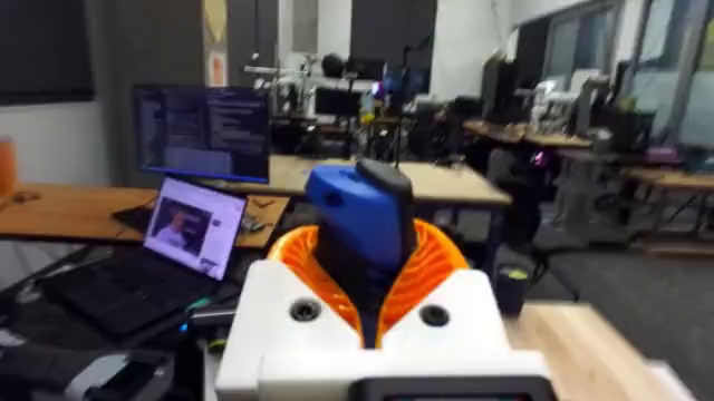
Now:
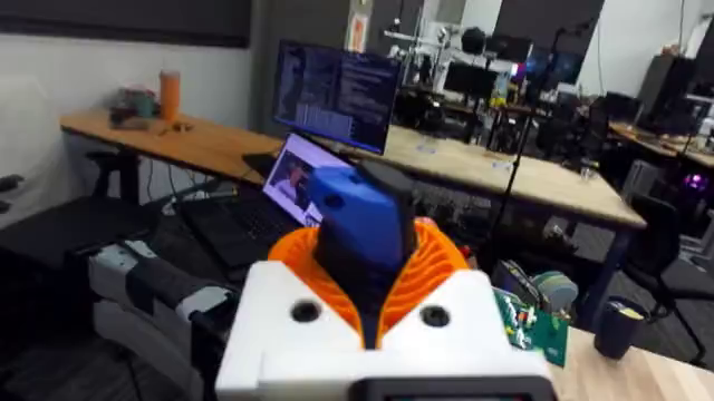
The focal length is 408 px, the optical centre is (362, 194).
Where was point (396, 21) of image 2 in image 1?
[255, 56]
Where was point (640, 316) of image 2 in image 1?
[525, 276]
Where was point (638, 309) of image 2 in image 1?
[522, 270]
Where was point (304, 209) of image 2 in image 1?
[196, 254]
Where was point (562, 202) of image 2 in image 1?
[444, 195]
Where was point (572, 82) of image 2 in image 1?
[426, 92]
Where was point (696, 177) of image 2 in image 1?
[539, 155]
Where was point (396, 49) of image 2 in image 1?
[260, 82]
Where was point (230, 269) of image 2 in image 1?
[121, 337]
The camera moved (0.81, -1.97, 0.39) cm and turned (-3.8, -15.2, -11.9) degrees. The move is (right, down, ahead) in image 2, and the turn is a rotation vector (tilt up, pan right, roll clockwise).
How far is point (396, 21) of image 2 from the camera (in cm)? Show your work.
In image 1: (255, 56)
Lens distortion: small
Corrected for the turn = (255, 56) rotated by (3.8, 15.2, 11.9) degrees = (397, 21)
Parallax in x = 397 - 396 = 1 px, too small to triangulate
Depth ≈ 515.3 cm
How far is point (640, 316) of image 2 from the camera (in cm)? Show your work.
In image 1: (525, 276)
Lens distortion: small
Corrected for the turn = (525, 276) rotated by (3.8, 15.2, 11.9) degrees = (642, 307)
Parallax in y = 307 - 316 = -9 px, too small to triangulate
Depth ≈ 74.5 cm
